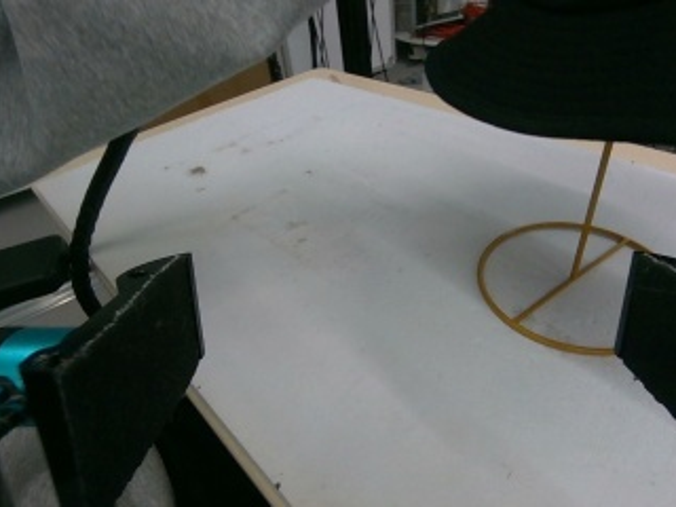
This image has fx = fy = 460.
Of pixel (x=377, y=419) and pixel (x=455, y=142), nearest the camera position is pixel (x=377, y=419).
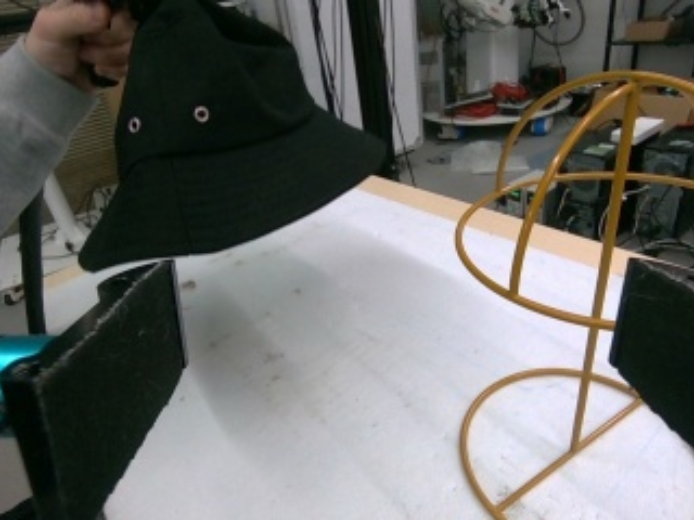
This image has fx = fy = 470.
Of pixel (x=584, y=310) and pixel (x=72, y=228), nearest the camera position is pixel (x=584, y=310).
